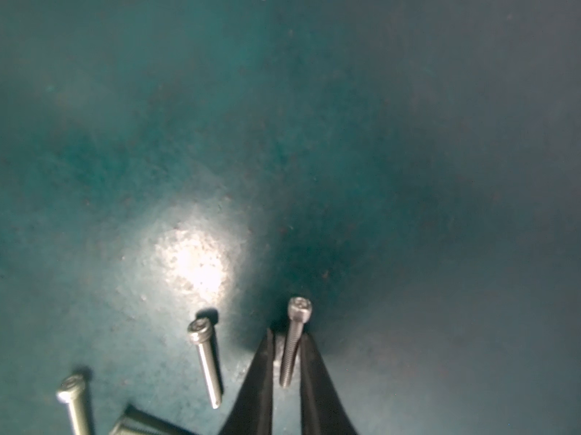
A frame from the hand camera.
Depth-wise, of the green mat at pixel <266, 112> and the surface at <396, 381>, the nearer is the green mat at pixel <266, 112>.
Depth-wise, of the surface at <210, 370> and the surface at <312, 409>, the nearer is the surface at <312, 409>.
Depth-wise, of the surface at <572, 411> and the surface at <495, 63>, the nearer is the surface at <495, 63>.
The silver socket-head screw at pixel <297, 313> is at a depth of four inches.
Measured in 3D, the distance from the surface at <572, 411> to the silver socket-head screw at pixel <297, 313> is five inches.
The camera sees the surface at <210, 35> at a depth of three inches.
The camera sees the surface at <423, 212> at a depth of four inches.
